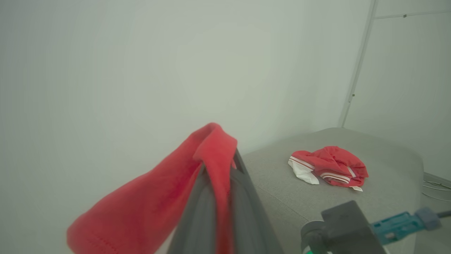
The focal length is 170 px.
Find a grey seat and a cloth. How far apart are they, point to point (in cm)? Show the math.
Grey seat: at (295, 200), depth ~ 47.8 cm
Cloth: at (331, 163), depth ~ 50.2 cm
Gap across the image ~ 15.3 cm
Depth gap = 50.2 - 47.8 = 2.4 cm
Straight-line distance = sqrt(gap across the image**2 + depth gap**2) = sqrt(15.3**2 + 2.4**2) = 15.5 cm
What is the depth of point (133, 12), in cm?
43.9
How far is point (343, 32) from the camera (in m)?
1.062
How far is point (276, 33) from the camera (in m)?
0.775
